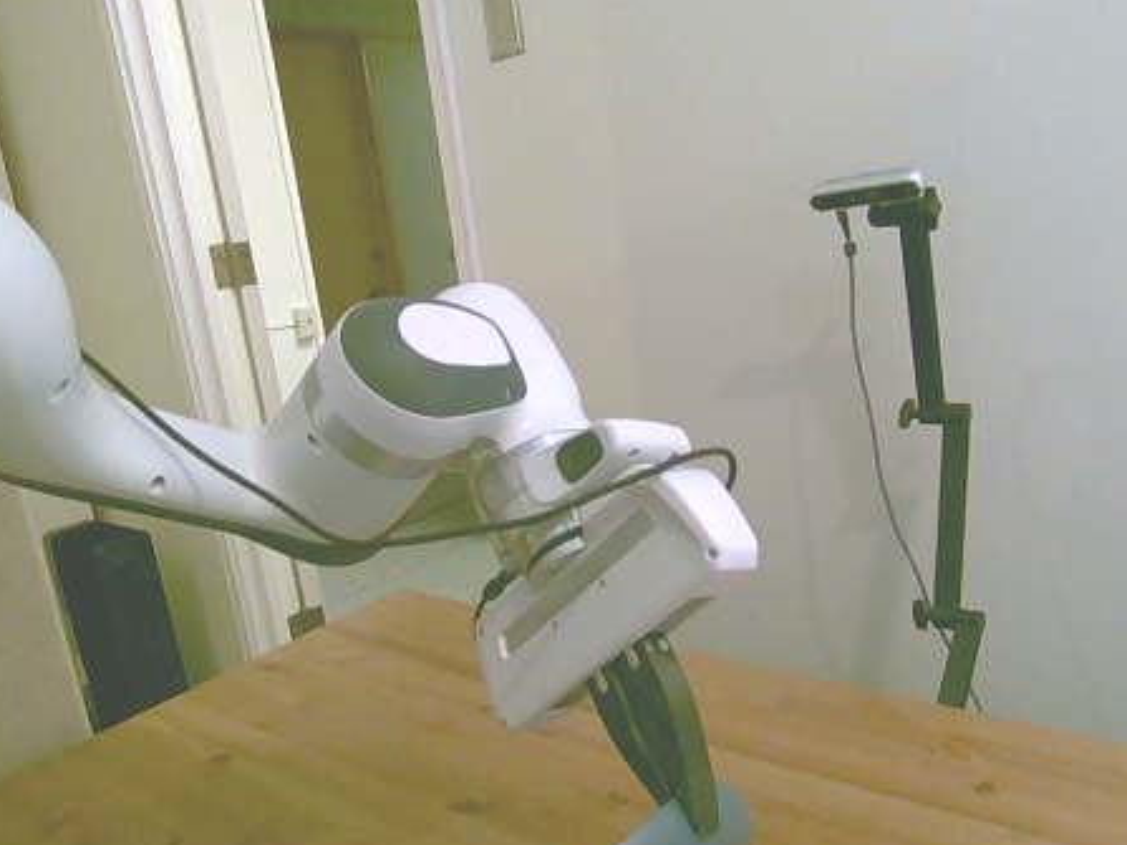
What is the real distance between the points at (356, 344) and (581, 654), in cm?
20.6
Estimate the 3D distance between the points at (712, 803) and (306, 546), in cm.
27.1
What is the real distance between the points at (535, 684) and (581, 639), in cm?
4.7
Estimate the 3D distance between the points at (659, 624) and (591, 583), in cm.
4.3
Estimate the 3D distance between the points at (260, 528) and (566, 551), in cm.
17.9
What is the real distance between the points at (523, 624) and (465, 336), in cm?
17.2
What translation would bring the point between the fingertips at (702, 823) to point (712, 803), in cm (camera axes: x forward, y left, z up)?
-0.2, -0.5, 1.1
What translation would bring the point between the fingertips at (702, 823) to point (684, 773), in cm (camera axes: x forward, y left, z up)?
-0.4, 1.0, 2.7
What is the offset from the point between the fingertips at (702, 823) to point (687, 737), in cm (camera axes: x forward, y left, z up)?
0.7, 0.7, 4.2
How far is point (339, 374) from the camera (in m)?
0.515
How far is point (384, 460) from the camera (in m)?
0.532
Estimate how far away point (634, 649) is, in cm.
52.3
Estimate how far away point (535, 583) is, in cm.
57.0
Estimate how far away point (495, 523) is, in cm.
56.2
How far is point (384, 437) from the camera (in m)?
0.521
